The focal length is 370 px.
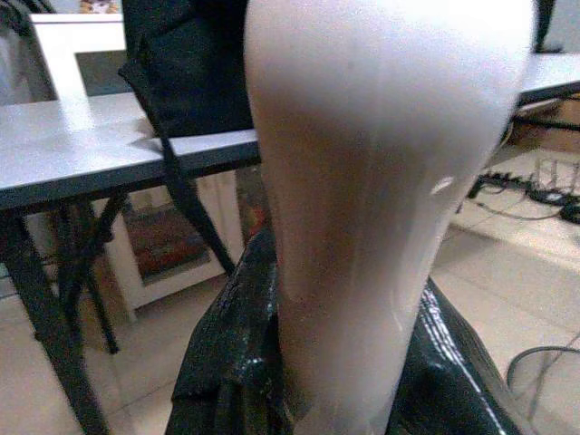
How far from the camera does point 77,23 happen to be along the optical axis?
0.813 metres

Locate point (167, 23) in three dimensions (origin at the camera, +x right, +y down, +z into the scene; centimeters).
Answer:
(-11.9, -18.3, 33.9)

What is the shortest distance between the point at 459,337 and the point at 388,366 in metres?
0.012

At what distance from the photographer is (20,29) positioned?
895mm

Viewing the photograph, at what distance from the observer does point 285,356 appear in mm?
60

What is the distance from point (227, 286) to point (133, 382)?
0.984 meters

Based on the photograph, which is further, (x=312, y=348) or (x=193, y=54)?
(x=193, y=54)

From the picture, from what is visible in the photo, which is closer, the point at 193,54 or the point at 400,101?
the point at 400,101

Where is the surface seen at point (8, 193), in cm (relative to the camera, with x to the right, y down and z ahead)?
(-26.2, -2.3, 33.3)

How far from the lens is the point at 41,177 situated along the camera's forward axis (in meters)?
0.353

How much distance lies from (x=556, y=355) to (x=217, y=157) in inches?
35.82

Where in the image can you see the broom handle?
(381,199)

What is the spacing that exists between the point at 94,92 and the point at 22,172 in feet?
2.016

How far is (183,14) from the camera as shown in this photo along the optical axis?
336 mm

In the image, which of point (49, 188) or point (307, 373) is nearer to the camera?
point (307, 373)

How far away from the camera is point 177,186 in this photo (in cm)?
35.0

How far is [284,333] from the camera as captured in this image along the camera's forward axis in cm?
6.0

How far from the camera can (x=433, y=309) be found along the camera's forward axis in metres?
0.060
